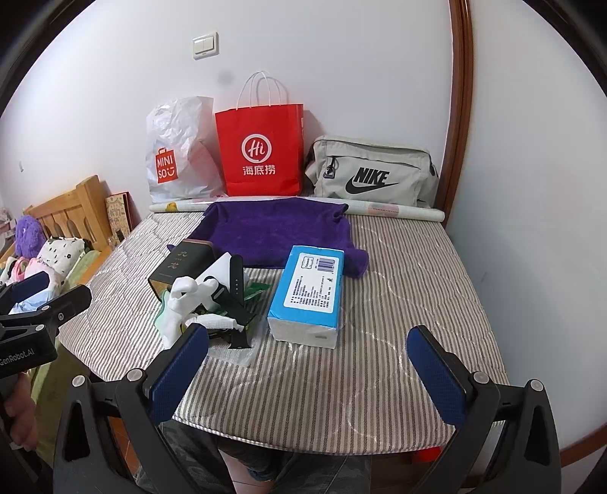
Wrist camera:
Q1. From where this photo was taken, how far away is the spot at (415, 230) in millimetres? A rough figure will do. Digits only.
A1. 558

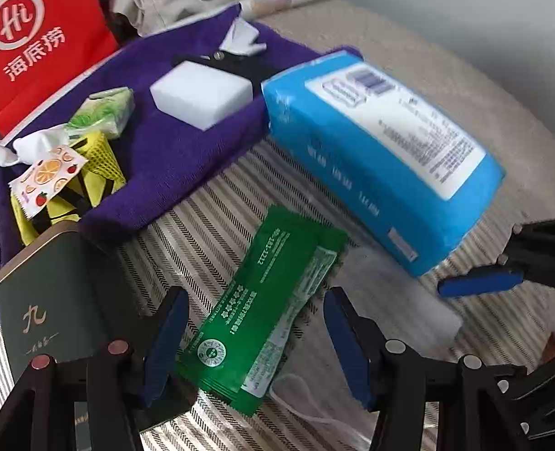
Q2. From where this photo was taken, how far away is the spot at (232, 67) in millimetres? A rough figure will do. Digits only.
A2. 246

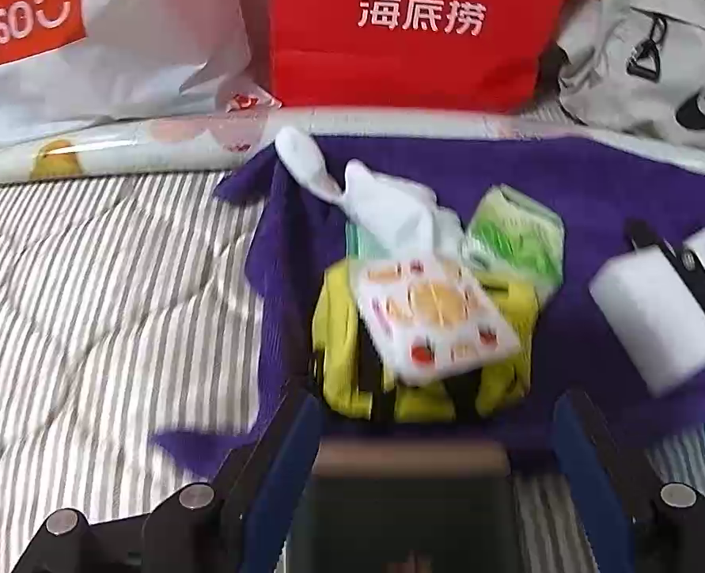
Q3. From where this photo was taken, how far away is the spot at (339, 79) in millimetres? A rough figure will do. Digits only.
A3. 367

